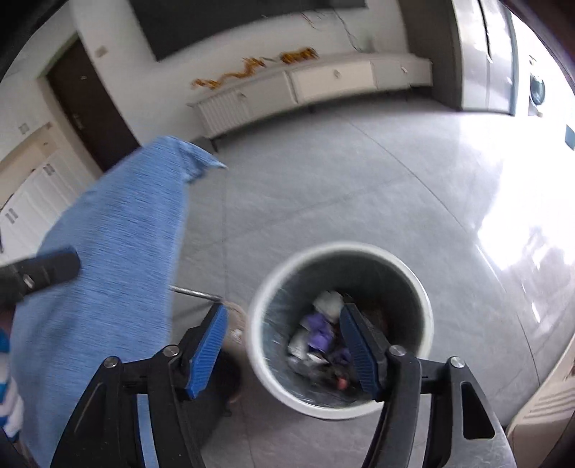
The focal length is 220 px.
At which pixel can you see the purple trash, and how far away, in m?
(321, 332), 0.355 m

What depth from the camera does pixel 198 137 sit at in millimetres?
1478

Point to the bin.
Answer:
(340, 328)

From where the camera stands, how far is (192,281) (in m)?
0.717

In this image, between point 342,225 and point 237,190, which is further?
point 237,190

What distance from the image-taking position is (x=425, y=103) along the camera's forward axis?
1.149 meters

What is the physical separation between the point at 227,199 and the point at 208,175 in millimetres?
327

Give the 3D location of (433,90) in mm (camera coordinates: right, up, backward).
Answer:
(1199, 1283, -1109)

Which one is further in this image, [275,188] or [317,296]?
[275,188]

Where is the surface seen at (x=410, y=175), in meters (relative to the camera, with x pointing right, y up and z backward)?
(0.512, 0.303, -0.752)

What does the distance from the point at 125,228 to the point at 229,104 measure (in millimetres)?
1280

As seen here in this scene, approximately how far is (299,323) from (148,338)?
0.283 metres

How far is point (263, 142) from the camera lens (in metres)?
1.218

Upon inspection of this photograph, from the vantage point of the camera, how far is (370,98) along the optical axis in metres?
1.319

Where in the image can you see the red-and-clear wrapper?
[340,381]

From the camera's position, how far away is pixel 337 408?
20.1cm

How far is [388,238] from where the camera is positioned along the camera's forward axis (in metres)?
0.615

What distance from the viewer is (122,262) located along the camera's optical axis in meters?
0.177

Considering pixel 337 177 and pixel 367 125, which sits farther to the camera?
pixel 367 125

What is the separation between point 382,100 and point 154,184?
5.621 ft
